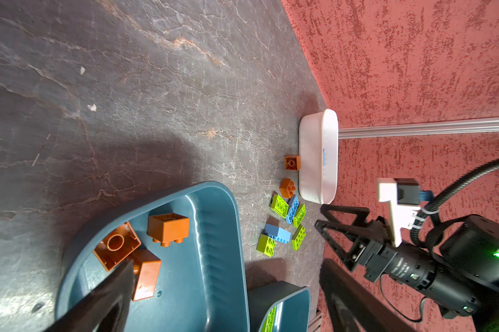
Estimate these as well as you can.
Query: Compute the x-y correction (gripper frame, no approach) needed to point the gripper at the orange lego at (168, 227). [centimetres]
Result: Shift 5.7 cm left and 5.2 cm down.
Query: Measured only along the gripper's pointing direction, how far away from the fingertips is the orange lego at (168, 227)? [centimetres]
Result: 8.2 cm more.
